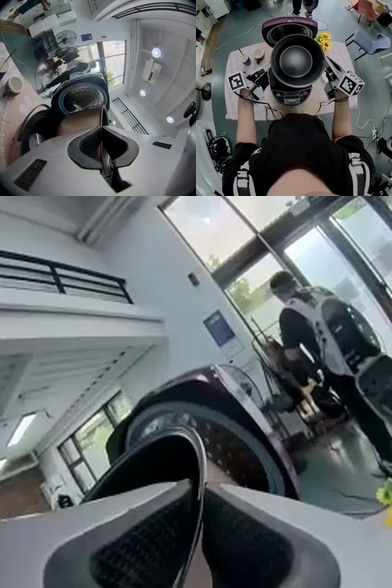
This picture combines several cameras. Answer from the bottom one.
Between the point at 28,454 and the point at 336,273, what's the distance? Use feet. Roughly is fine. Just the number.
26
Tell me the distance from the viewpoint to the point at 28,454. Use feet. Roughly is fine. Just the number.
19
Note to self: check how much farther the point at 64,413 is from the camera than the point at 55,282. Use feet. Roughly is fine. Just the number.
8
